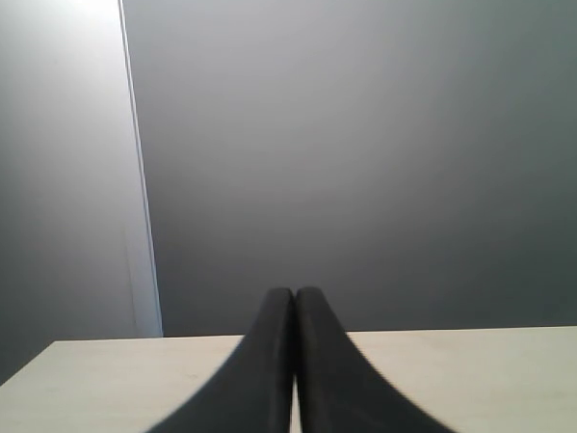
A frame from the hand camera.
Depth-wise, pixel x=22, y=243 or pixel x=416, y=375: which comes first?

Pixel x=416, y=375.

What depth would a depth sensor at the camera report for pixel x=548, y=7? I need it in m.

0.622 m.

At what distance from the camera does pixel x=284, y=143 appear? I need it in m.

0.681 m.

Say whether pixel x=498, y=412 is located less than 0.2 m from the camera that shot this. Write 1 for yes and 0 for no.

0

